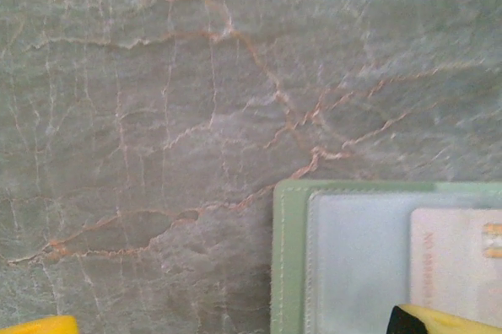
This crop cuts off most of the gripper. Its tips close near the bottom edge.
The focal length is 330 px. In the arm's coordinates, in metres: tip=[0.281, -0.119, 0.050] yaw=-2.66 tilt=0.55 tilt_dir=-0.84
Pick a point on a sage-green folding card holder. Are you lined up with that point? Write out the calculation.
Sage-green folding card holder: at (339, 263)
Where the gripper would land: (248, 293)
Gap right in the picture ≈ 0.035 m
Gap up in the picture ≈ 0.013 m
Picture right, in the arm's axes = (cos(yaw), sin(yaw)) = (cos(-2.66), sin(-2.66)) = (-0.886, -0.463)
Picture up, in the arm's axes = (-sin(yaw), cos(yaw)) = (0.463, -0.886)
Move = gap right × picture right + gap up × picture up = 0.035 × (-0.886, -0.463) + 0.013 × (0.463, -0.886) = (-0.025, -0.028) m
Target = tip + move = (0.281, -0.119) + (-0.025, -0.028) = (0.256, -0.147) m
Distance to move = √((-0.025)² + (-0.028)²) = 0.038 m
Lined up (within 0.02 m)? 0.038 ≥ 0.02, so no
